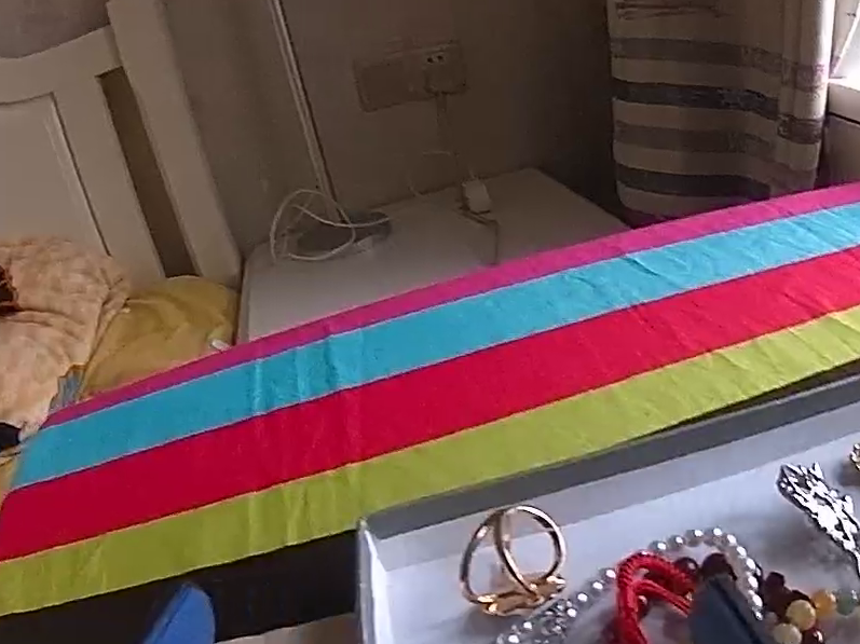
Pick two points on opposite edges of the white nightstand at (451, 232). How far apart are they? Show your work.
Actual size ≈ 51.5 cm
Edge pixels: (240, 295), (581, 195)
Size in the image = √((581 − 240)² + (295 − 195)²) = 355 px
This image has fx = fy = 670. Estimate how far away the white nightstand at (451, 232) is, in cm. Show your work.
Depth = focal length × actual size ÷ size in the image = 670 × 51.5 ÷ 355 = 97.2 cm
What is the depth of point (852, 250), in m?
0.40
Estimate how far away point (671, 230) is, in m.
0.47
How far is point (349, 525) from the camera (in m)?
0.29
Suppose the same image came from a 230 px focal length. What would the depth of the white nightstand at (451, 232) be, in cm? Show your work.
Depth = focal length × actual size ÷ size in the image = 230 × 51.5 ÷ 355 = 33.4 cm
